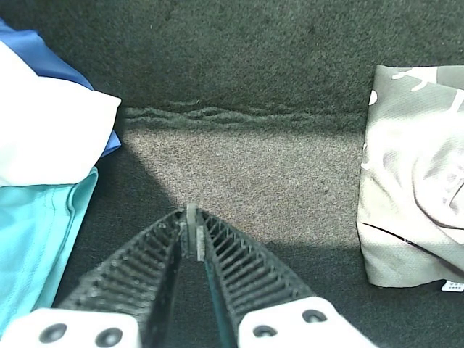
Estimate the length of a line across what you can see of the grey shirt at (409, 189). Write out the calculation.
Real span ≈ 15.9 cm
Endpoints: (409, 67), (409, 287)
Span in the image = 287 - 67 = 220 px
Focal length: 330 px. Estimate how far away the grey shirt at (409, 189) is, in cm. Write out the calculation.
Depth = focal length · real span / span in the image = 330 · 15.9 / 220 = 23.9 cm
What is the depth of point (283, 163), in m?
0.234
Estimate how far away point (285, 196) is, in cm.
23.8
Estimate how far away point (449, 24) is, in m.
0.214
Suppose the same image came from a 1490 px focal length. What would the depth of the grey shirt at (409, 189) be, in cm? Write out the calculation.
Depth = focal length · real span / span in the image = 1490 · 15.9 / 220 = 107.7 cm
